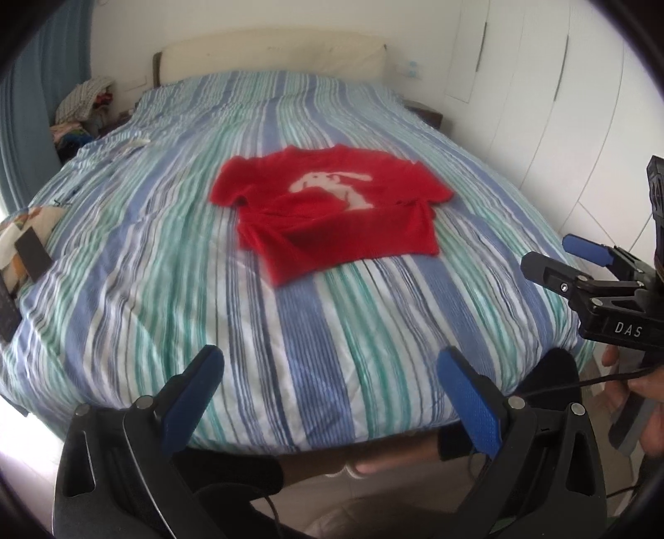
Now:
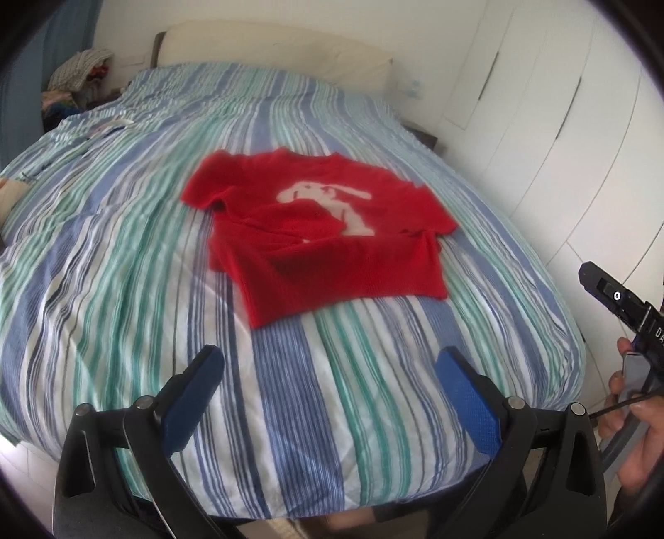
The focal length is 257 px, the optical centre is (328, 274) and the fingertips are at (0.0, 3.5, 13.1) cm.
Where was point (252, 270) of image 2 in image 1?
[272, 246]
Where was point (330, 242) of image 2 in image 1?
[333, 217]
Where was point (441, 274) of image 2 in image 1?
[435, 235]
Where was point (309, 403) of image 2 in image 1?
[320, 337]
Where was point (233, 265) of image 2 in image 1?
[257, 243]
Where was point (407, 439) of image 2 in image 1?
[401, 366]
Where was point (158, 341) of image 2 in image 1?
[203, 305]
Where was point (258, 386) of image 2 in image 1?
[280, 328]
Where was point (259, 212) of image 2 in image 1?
[275, 202]
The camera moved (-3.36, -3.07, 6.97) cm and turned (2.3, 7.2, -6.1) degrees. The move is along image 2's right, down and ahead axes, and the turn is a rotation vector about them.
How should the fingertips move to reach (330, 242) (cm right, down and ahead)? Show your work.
In image 1: (333, 217)
Lens distortion: small
With the camera's turn undone = (333, 217) rotated by (-2.3, -7.2, 6.1) degrees = (306, 227)
Parallax in x = 306 - 330 = -24 px
Pixels from centre = 306 - 328 = -22 px
Depth = (focal length · move right - pixels from centre · move ahead) / parallax = (257 · (-3.36) - (-22) · 6.97) / (-24) = (-863.52 - (-153.34)) / (-24) = -710.18 / (-24) = 29.6 cm
Right of the camera = (x - centre x) · depth / focal length = (330 - 328) · 29.6 / 257 = 0.2 cm
Down from the camera = (y - centre y) · depth / focal length = (242 - 274) · 29.6 / 257 = -3.7 cm
From the fingertips = (right, down, depth) - fingertips = (0.2, -3.7, 29.6) - (0.0, 3.5, 13.1) = (0.2, -7.2, 16.5) cm
Between the fingers? no
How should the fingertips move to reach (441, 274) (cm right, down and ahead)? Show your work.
In image 1: (435, 235)
Lens distortion: small
With the camera's turn undone = (435, 235) rotated by (-2.3, -7.2, 6.1) degrees = (401, 256)
Parallax in x = 401 - 441 = -40 px
Pixels from centre = 401 - 328 = 73 px
Depth = (focal length · move right - pixels from centre · move ahead) / parallax = (257 · (-3.36) - 73 · 6.97) / (-40) = (-863.52 - 508.81) / (-40) = -1372.33 / (-40) = 34.3 cm
Right of the camera ≈ 16.2 cm
Down from the camera ≈ -0.1 cm
From the fingertips = (right, down, depth) - fingertips = (16.2, -0.1, 34.3) - (0.0, 3.5, 13.1) = (16.2, -3.6, 21.2) cm
Between the fingers? no
